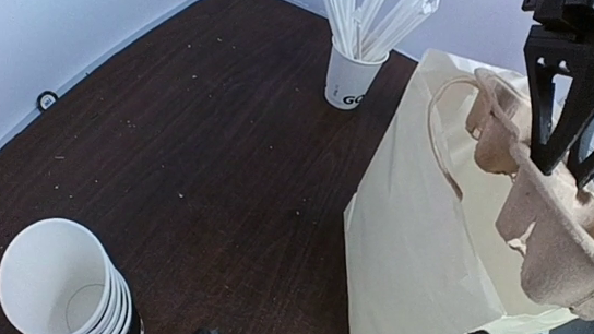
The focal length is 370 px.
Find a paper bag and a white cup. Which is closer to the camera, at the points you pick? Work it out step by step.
Paper bag: pixel (434, 274), depth: about 22.1 cm
White cup: pixel (348, 75), depth: about 53.8 cm
Comparison: 22.1 < 53.8
Closer to the camera: paper bag
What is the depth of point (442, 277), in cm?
21.1
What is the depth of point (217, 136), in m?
0.503
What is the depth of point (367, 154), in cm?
55.5
